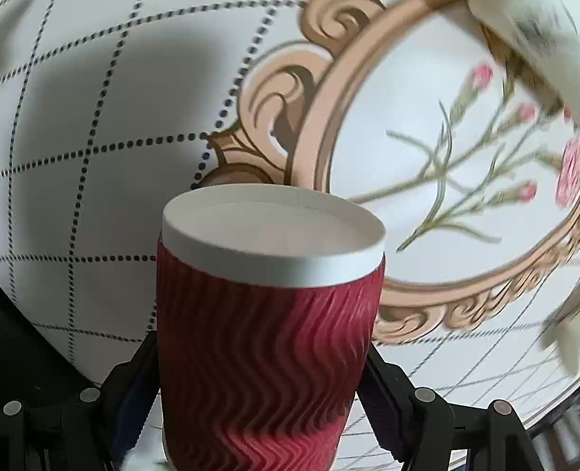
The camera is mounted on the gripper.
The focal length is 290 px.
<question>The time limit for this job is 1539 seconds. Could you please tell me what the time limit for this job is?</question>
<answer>1539 seconds</answer>
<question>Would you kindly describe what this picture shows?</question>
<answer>A dark red ribbed cup with a white end sits between black gripper fingers above a white surface patterned with dotted lines, tan scrollwork and pink flowers.</answer>
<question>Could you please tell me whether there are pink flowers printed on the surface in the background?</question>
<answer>Yes, pink flowers are printed on it.</answer>
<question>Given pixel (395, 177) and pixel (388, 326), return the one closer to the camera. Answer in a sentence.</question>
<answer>Pixel (395, 177) and pixel (388, 326) differ in depth, and the closer of them is pixel (395, 177).</answer>
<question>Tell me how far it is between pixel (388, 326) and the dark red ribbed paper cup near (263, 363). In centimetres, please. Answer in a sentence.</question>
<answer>The 3D distance between pixel (388, 326) and the dark red ribbed paper cup near (263, 363) comes to 11.5cm.</answer>
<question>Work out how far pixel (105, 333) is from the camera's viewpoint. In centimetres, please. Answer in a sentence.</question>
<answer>The picture puts pixel (105, 333) at a depth of 15.3cm.</answer>
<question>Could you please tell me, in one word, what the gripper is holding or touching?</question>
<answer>Cup</answer>
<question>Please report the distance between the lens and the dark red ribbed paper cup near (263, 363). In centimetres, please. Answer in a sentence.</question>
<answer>The distance from the camera to the dark red ribbed paper cup near (263, 363) is 7.0cm.</answer>
